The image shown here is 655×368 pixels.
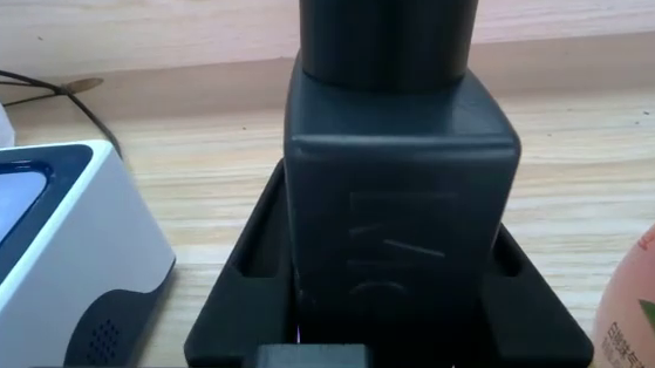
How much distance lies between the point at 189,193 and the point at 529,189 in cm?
19.0

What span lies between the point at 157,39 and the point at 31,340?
0.387 m

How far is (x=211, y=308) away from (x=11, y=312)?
6.0cm

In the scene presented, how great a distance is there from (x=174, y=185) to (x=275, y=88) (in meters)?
0.143

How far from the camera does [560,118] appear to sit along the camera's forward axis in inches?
9.55

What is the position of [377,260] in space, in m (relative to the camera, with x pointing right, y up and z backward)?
(0.009, -0.014, -0.067)

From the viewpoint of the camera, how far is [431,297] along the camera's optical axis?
0.072 meters

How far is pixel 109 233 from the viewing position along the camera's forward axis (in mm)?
132

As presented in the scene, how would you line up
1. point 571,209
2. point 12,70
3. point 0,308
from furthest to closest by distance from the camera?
point 12,70, point 571,209, point 0,308

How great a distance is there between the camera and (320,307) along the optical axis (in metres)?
0.074

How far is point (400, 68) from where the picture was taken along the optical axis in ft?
0.209

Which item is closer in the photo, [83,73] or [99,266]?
[99,266]

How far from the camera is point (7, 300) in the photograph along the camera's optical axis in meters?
0.095

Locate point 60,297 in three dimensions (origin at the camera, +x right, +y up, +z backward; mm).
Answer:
(-76, -32, -110)

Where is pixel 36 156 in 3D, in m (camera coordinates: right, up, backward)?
(-0.102, 0.010, -0.136)

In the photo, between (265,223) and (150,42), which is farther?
(150,42)

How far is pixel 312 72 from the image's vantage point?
7.0 centimetres

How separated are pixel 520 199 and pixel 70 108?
39.4cm

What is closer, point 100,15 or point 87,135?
point 87,135

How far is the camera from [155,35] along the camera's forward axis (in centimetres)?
41.3

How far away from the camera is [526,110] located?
0.255 meters

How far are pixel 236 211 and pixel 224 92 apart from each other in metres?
0.180

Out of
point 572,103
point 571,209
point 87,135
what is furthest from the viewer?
point 87,135
